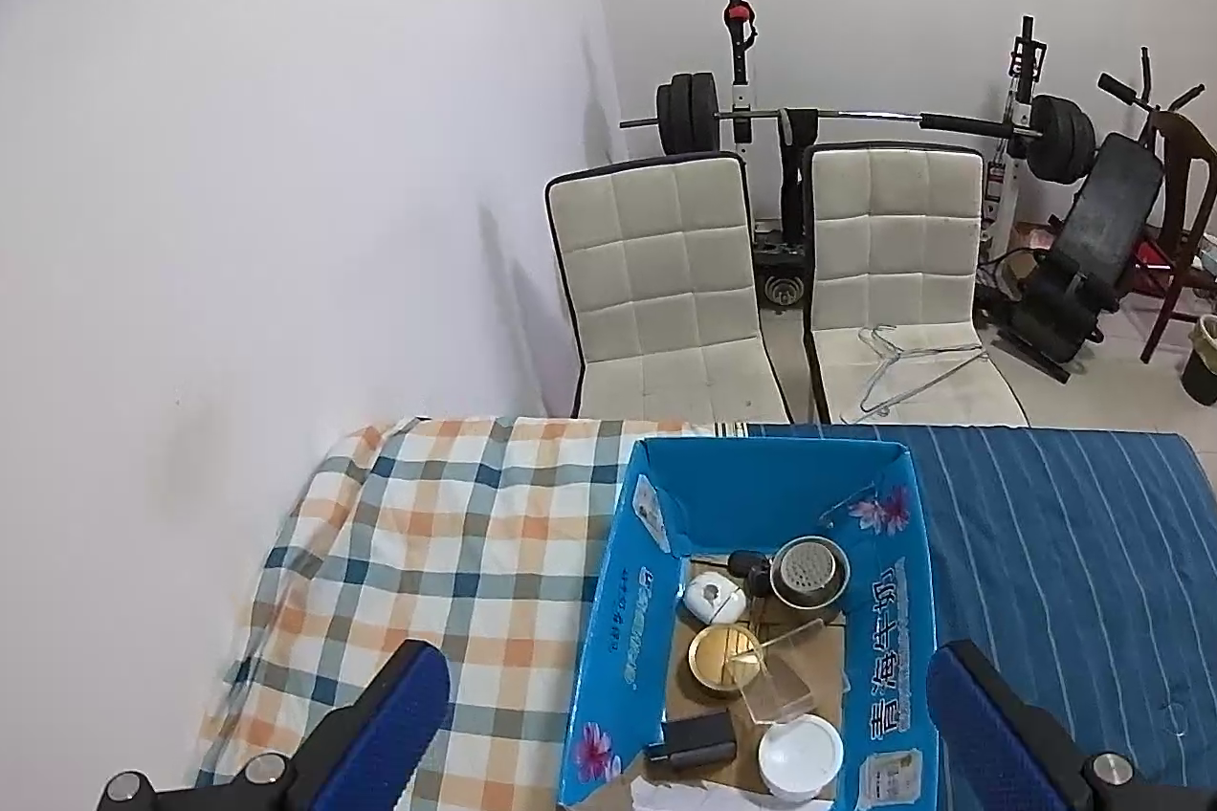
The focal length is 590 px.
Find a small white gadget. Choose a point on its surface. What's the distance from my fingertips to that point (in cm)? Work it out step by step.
Where the fingertips would meet: pixel (681, 624), depth ≈ 13.1 cm
Small white gadget: pixel (712, 596), depth ≈ 53.0 cm
Ahead = object depth - fingertip depth = 53.0 - 13.1 = 39.9 cm
Right of the fingertips ≈ 2.8 cm
Down from the fingertips ≈ 7.9 cm
Total distance = √(ahead² + right² + down²) = √(39.9² + 2.8² + 7.9²) = 40.8 cm
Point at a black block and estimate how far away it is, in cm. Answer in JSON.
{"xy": [696, 741], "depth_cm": 40.8}
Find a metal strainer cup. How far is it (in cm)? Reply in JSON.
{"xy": [810, 572], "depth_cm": 48.7}
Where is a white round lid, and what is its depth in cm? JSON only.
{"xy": [801, 756], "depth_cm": 40.9}
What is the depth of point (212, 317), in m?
0.461
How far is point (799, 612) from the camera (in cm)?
52.9
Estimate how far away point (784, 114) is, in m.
1.615
